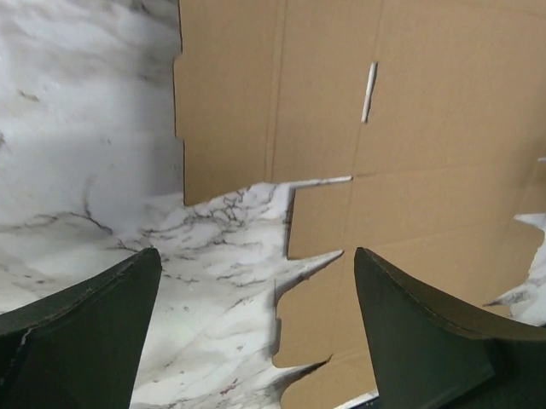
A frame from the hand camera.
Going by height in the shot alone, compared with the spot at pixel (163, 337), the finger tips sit higher.
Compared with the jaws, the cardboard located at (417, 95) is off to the right.
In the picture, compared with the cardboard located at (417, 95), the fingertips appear lower.
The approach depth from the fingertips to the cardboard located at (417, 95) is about 98 mm.
